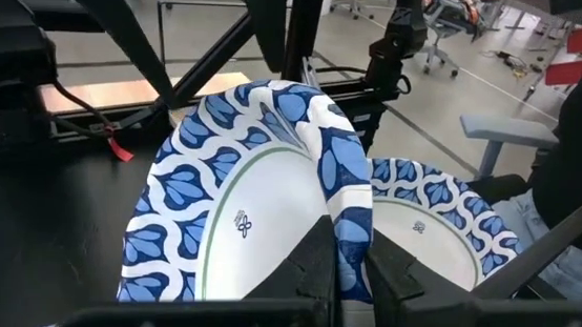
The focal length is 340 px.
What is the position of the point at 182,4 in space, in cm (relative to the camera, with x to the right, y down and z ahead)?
(-109.6, -160.5, 352.8)

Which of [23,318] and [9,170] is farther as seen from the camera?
[9,170]

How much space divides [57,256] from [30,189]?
0.10m

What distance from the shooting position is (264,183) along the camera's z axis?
0.18 m

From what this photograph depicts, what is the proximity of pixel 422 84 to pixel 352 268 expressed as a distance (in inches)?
126.54

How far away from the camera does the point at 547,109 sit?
10.175ft

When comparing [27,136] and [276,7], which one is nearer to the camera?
[276,7]

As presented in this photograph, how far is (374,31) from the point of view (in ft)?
12.95

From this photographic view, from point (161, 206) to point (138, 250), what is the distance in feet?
0.09

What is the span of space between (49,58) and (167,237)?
0.909ft

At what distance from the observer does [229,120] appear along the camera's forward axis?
0.17 m

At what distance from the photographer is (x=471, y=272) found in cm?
28.9

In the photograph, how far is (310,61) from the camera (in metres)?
0.53

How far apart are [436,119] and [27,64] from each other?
2.53m

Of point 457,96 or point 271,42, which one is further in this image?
point 457,96

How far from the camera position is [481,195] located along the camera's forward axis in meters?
0.89

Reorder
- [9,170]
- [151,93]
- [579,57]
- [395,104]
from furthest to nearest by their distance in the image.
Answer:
[579,57] → [395,104] → [151,93] → [9,170]

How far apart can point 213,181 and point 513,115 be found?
3.34 metres

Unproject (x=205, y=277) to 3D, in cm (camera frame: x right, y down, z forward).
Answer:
(-4.9, 6.6, 19.8)

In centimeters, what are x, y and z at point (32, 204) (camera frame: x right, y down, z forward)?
(-25.9, 4.1, 35.1)

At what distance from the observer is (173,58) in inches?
100.88

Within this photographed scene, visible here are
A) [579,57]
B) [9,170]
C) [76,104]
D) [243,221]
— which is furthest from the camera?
[579,57]

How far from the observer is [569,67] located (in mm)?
2954
